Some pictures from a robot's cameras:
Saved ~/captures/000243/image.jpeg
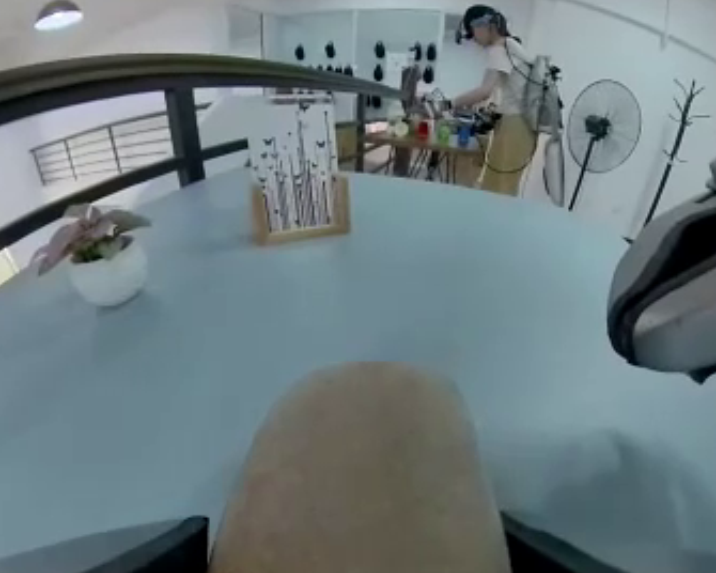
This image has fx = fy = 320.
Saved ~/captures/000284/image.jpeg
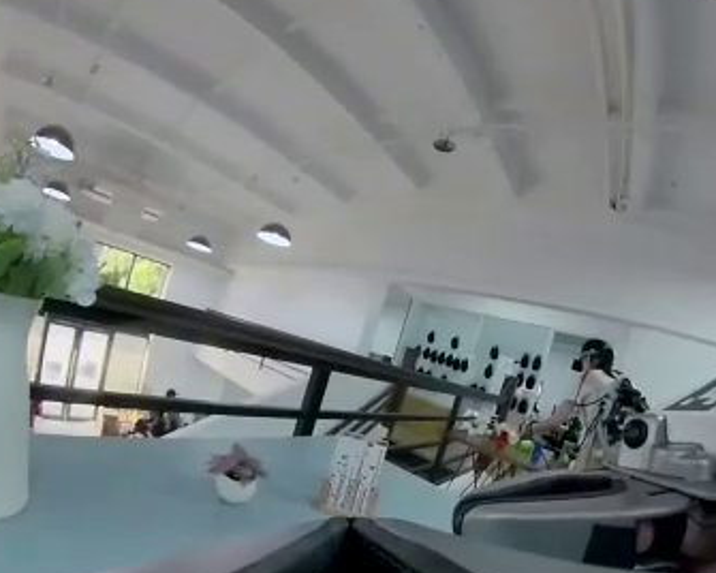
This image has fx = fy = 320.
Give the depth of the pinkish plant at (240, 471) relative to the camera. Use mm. The camera is 393 mm from the pinkish plant at (240, 471).
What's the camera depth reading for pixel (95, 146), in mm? 4256 mm or so.
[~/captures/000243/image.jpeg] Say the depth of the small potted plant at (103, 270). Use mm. Approximately 203 mm.
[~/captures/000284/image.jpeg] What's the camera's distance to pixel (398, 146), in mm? Roughly 4078 mm.
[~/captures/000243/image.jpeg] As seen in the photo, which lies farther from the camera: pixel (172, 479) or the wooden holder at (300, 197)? That's the wooden holder at (300, 197).
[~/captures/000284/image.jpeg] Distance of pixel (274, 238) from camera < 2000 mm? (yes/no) no
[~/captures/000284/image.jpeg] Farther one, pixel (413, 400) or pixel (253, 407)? That's pixel (413, 400).
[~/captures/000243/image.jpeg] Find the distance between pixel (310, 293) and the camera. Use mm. That's 251 mm.
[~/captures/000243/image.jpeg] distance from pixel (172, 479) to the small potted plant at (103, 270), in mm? About 170 mm apart.
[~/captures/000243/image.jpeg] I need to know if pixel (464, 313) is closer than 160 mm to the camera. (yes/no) no
